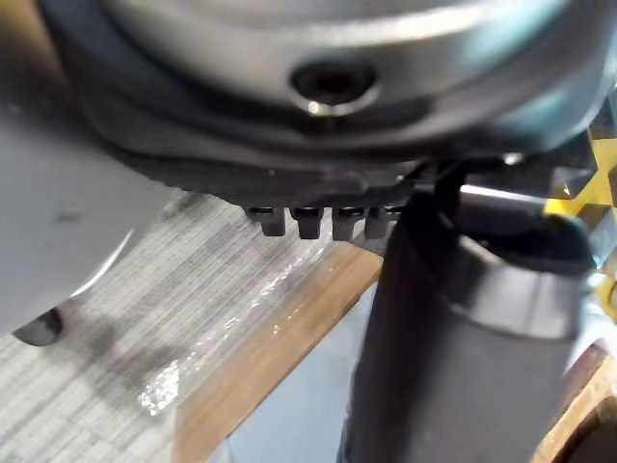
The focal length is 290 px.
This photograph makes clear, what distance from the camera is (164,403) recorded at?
0.675 metres

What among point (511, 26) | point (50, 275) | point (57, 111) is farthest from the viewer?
point (50, 275)

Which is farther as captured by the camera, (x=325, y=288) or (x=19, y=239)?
(x=325, y=288)

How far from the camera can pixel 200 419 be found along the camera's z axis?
0.543 m

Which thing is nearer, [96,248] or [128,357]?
[96,248]

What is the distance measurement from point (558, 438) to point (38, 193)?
37.2 cm

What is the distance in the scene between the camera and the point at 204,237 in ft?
1.982

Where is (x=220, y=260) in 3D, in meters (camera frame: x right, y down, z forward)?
(-0.225, 0.029, 0.632)

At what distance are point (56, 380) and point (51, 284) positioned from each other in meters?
0.663

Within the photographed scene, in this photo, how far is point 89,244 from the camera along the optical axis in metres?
0.119

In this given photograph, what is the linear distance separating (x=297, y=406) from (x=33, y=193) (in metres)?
0.408

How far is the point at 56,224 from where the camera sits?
10.0 centimetres

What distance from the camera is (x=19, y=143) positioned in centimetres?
7.4

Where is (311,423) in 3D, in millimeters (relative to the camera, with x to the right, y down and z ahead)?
(-14, 227, 374)

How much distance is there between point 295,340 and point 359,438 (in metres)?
0.469

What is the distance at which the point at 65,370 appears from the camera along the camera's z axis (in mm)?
566

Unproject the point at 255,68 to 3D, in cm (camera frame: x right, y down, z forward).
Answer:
(-1.0, -2.6, 4.2)

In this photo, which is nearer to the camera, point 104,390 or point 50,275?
point 50,275

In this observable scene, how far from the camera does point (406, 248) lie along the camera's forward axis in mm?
55

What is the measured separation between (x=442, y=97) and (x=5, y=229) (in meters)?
0.125

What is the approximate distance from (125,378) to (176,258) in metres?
0.290

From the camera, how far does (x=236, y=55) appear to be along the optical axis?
41mm

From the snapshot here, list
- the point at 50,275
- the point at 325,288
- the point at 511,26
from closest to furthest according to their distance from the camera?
the point at 511,26 < the point at 50,275 < the point at 325,288
